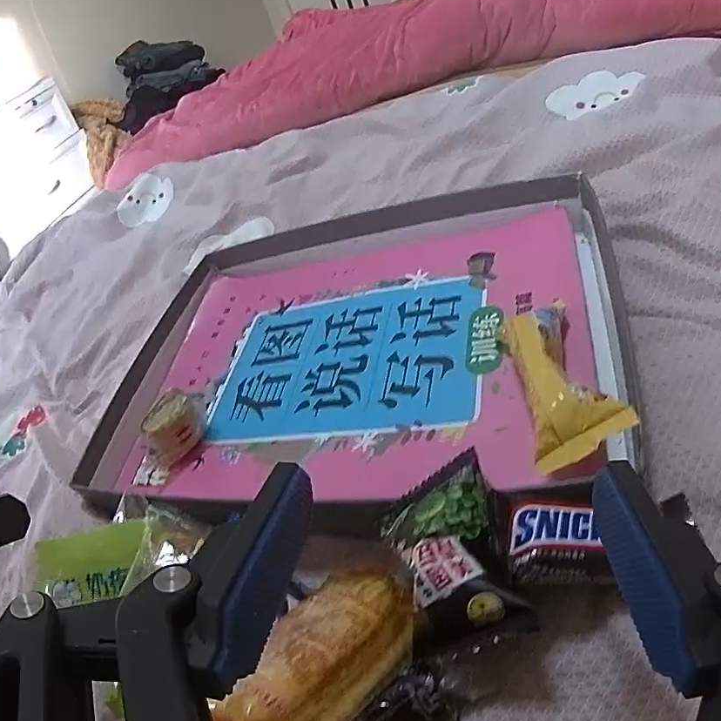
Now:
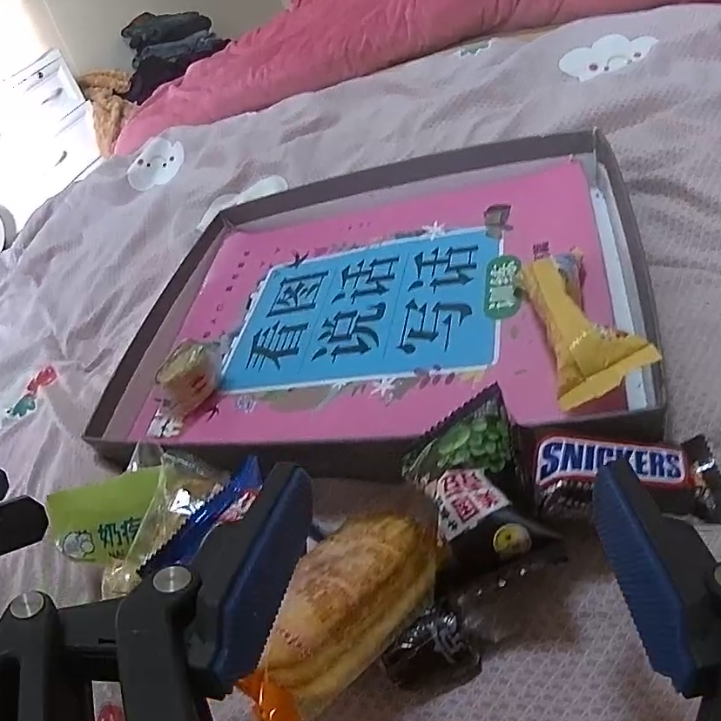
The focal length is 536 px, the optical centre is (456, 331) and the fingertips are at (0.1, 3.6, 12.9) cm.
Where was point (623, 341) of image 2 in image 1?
[600, 405]
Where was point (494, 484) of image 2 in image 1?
[468, 552]
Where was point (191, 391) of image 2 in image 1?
[176, 441]
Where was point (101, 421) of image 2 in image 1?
[88, 466]
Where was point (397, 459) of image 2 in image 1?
[376, 520]
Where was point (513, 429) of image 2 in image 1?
[489, 495]
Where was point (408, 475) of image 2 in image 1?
[386, 538]
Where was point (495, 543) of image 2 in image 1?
[469, 611]
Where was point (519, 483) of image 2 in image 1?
[493, 552]
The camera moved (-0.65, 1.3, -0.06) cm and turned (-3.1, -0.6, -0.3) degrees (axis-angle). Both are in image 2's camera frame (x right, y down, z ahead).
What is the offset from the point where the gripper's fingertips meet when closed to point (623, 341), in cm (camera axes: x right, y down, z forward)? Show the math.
Match in image 1: (600, 405)
Lens distortion: small
Corrected for the turn = (600, 405) rotated by (3.1, 0.6, 0.3) degrees = (605, 377)
Disparity in y = 377 − 341 = 36 px
Pixels from centre = 377 − 331 = 46 px
Depth = (focal length × move down − pixels from centre × move ahead) / disparity = (536 × 1.3 − 46 × (-0.06)) / 36 = (696.8 − (-2.76)) / 36 = 699.56 / 36 = 19.4 cm
Right of the camera ≈ 6.2 cm
Down from the camera ≈ 0.4 cm
Offset = (right, down, depth) − fingertips = (6.2, 0.4, 19.4) − (0.1, 3.6, 12.9) = (6.1, -3.2, 6.5) cm
Would the fingertips close on that exact spot? no
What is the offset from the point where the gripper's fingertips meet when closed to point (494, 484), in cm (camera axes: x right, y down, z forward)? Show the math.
Match in image 1: (468, 552)
Lens distortion: too large to triangulate
Depth by eye ≈ 16.3 cm
Right of the camera ≈ 1.2 cm
Down from the camera ≈ 4.8 cm
Offset = (right, down, depth) − fingertips = (1.2, 4.8, 16.3) − (0.1, 3.6, 12.9) = (1.1, 1.2, 3.4) cm
Would the fingertips close on that exact spot? no
